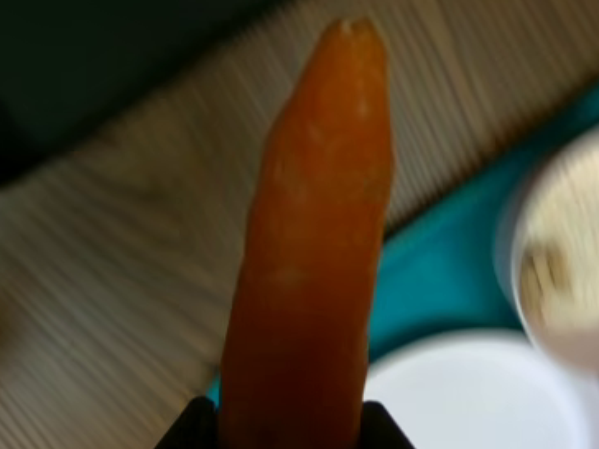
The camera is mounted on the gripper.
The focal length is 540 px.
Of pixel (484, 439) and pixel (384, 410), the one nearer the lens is pixel (384, 410).
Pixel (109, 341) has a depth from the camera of 26.5 cm.
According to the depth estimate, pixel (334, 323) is 7.9 cm from the camera.
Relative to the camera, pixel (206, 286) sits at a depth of 26.7 cm.
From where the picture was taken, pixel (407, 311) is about 28.1 cm away.
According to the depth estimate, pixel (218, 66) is 24.6 cm from the camera.
